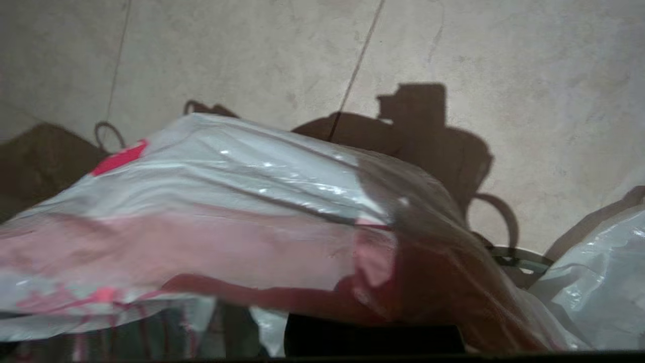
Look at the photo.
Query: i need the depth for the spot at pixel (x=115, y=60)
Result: Close to 17.3 in.
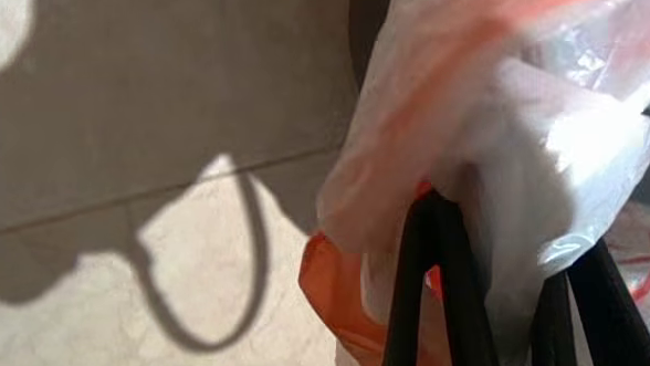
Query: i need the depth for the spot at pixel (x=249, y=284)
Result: Close to 17.4 in.
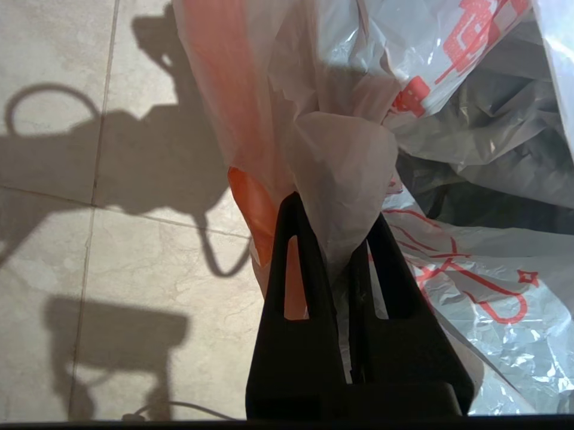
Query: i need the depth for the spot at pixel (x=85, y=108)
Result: Close to 15.4 in.
